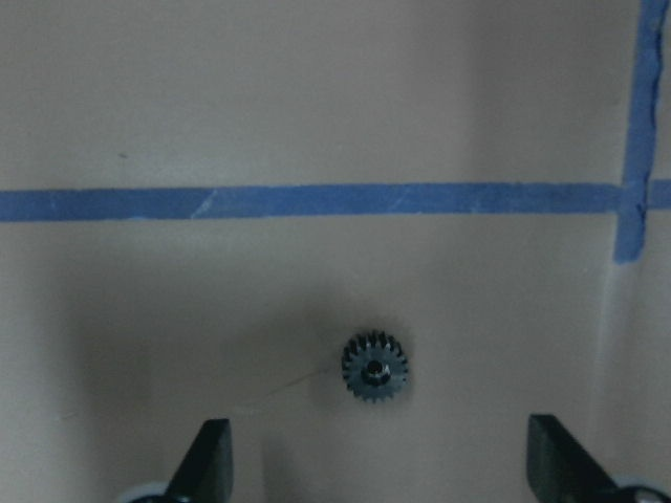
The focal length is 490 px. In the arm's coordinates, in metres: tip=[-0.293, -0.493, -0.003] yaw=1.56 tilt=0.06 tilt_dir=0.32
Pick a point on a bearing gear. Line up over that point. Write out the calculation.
Bearing gear: pixel (373, 358)
Spot straight below the gripper: (372, 409)
Gap right in the image ~ 0.000 m
Gap up in the image ~ 0.021 m
Image right, in the arm's axes = (cos(yaw), sin(yaw)) = (cos(1.56), sin(1.56)) = (0.011, 1.000)
Image up, in the arm's axes = (-sin(yaw), cos(yaw)) = (-1.000, 0.011)
Move = gap right * image right + gap up * image up = 0.000 * (0.011, 1.000) + 0.021 * (-1.000, 0.011) = (-0.021, 0.000) m
New position = tip + move = (-0.293, -0.493) + (-0.021, 0.000) = (-0.314, -0.493) m
Length of the move = sqrt((-0.021)**2 + 0.000**2) = 0.021 m
Already lined up (within 0.02 m)? 0.021 >= 0.02, so no
